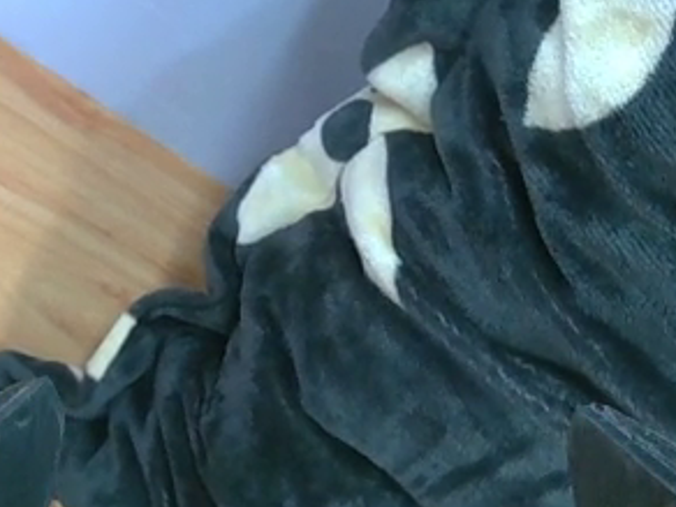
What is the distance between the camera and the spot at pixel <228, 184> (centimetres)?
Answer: 67.1 cm
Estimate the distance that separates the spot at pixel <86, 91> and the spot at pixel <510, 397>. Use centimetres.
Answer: 41.4 cm
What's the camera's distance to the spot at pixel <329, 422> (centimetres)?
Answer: 37.4 cm
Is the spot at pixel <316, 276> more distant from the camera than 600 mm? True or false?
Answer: false
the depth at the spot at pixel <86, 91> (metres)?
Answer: 0.627 m
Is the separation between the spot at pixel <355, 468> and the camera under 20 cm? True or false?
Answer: false
